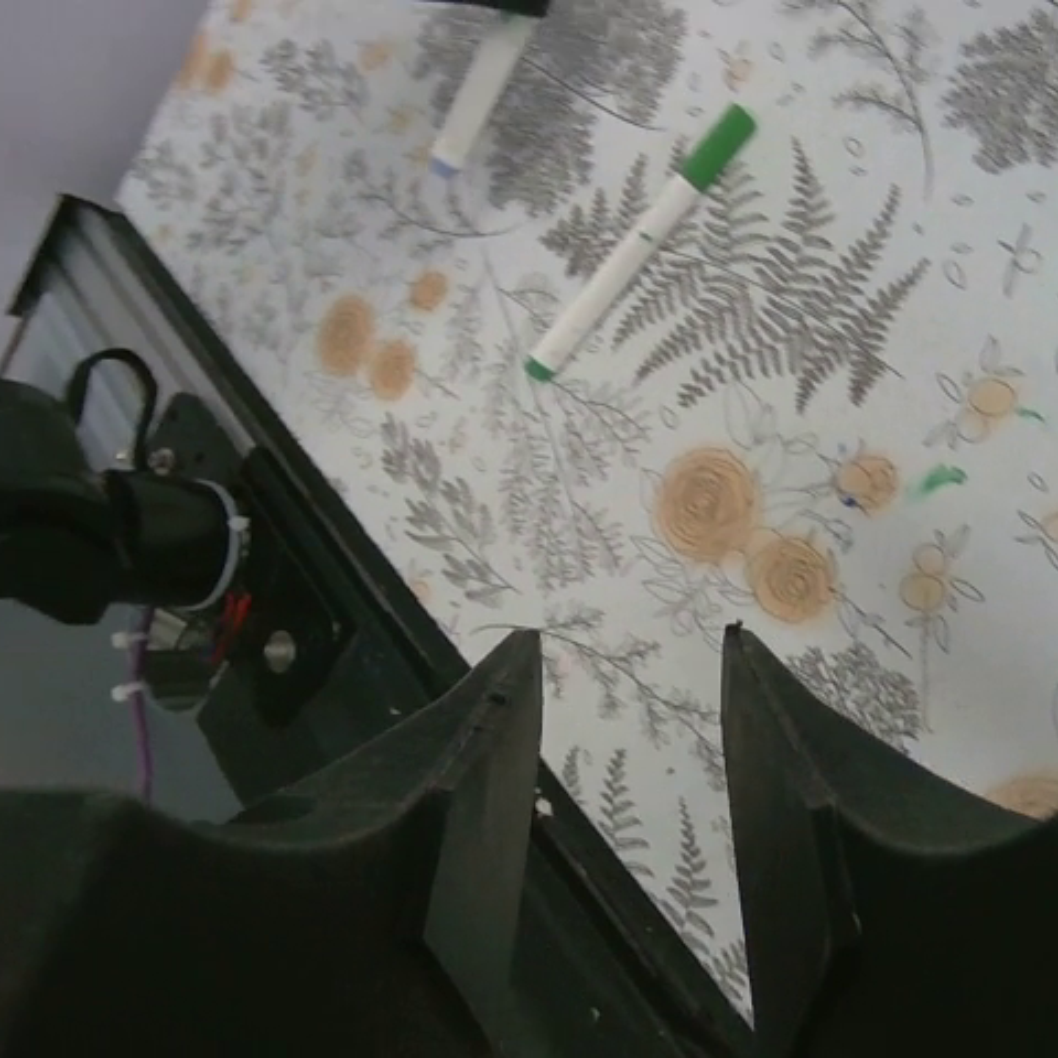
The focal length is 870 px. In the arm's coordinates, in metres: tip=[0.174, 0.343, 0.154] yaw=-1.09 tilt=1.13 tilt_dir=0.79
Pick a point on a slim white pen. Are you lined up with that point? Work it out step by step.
Slim white pen: pixel (735, 126)
Going straight down, the gripper lands at: (878, 665)
Gap right in the image ~ -0.040 m
Gap up in the image ~ 0.188 m
Image right, in the arm's axes = (cos(yaw), sin(yaw)) = (cos(-1.09), sin(-1.09)) = (0.462, -0.887)
Image up, in the arm's axes = (-sin(yaw), cos(yaw)) = (0.887, 0.462)
Move = gap right * image right + gap up * image up = -0.040 * (0.462, -0.887) + 0.188 * (0.887, 0.462) = (0.148, 0.122) m
Goal = tip + move = (0.174, 0.343) + (0.148, 0.122) = (0.322, 0.465) m
Distance to move = sqrt(0.148**2 + 0.122**2) = 0.192 m
Lined up (within 0.02 m)? 0.192 >= 0.02, so no
